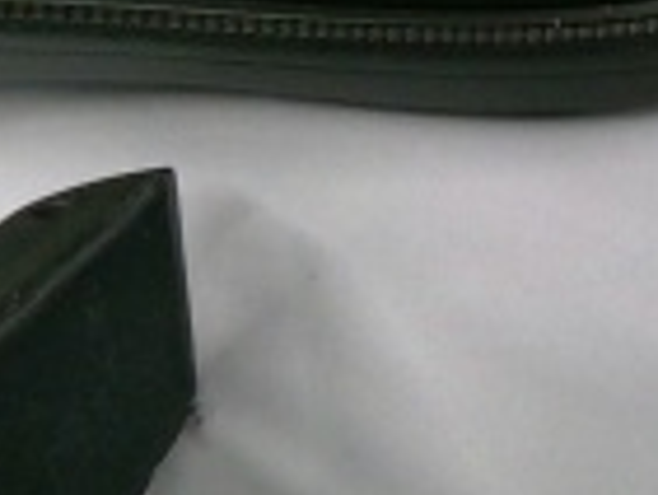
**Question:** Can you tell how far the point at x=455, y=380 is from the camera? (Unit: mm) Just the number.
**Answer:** 125

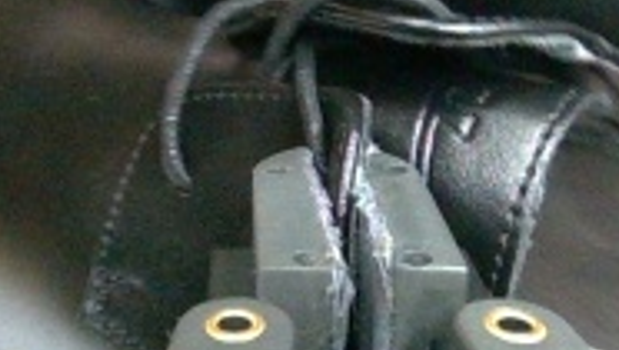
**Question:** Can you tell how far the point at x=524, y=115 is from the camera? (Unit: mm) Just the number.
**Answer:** 109

